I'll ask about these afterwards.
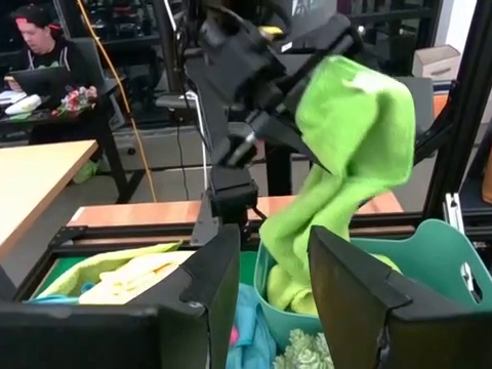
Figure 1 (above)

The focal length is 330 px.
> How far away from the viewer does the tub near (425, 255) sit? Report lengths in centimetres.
49 centimeters.
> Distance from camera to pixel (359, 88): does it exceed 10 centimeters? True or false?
True.
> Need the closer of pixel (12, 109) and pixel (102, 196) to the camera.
Pixel (12, 109).
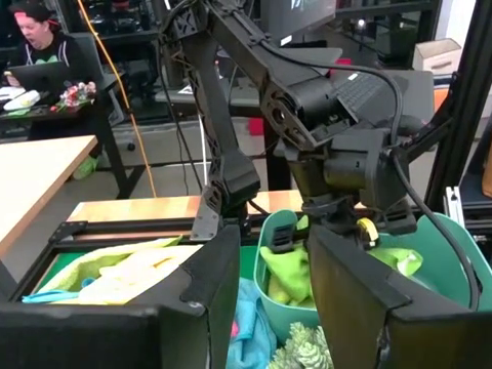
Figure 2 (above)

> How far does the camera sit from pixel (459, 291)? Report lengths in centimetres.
44 centimeters.
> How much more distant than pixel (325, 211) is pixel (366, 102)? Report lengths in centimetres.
52 centimeters.
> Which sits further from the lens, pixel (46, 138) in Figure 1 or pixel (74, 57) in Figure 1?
Pixel (74, 57) in Figure 1.
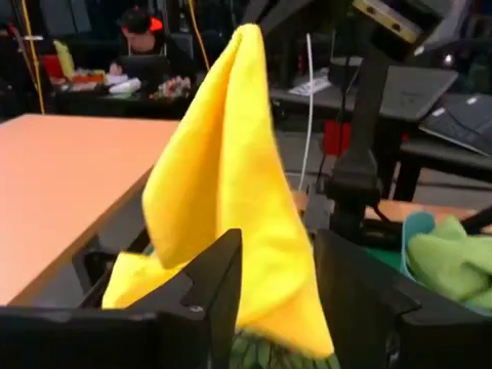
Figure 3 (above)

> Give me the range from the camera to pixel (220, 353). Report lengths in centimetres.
7 centimeters.
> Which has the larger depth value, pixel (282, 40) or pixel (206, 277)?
Pixel (282, 40).
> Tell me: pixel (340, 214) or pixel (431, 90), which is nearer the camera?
Pixel (340, 214).
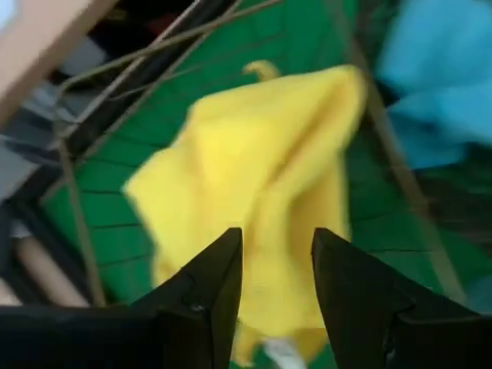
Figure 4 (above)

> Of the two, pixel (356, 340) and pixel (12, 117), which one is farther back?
Pixel (12, 117).
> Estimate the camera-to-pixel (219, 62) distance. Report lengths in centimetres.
38 centimeters.
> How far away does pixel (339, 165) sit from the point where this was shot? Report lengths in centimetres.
21 centimeters.
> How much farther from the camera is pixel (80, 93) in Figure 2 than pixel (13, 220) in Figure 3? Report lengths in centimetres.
117 centimeters.
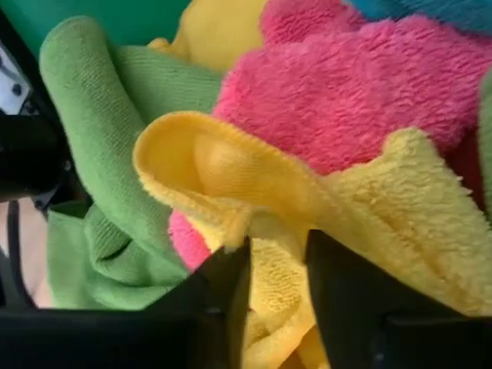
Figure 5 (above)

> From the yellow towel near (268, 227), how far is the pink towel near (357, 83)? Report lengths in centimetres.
6 centimeters.
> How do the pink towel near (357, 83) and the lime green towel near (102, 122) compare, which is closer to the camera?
The pink towel.
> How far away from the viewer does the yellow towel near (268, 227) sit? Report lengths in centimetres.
10 centimeters.
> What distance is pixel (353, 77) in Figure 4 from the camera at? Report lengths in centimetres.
22 centimeters.
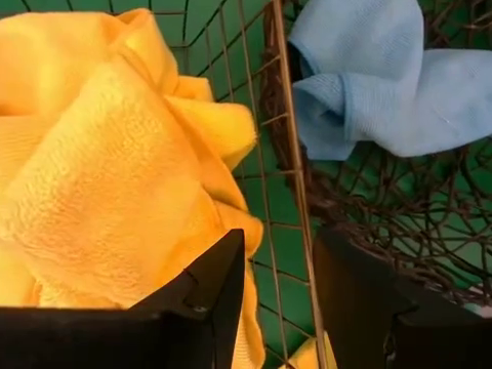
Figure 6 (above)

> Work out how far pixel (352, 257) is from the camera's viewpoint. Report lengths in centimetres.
8 centimeters.
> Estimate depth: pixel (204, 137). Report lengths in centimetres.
17 centimeters.
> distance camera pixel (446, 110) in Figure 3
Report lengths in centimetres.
92 centimeters.
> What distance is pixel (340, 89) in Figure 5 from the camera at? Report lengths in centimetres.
12 centimeters.
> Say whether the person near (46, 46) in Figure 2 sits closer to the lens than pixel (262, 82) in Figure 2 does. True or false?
False.
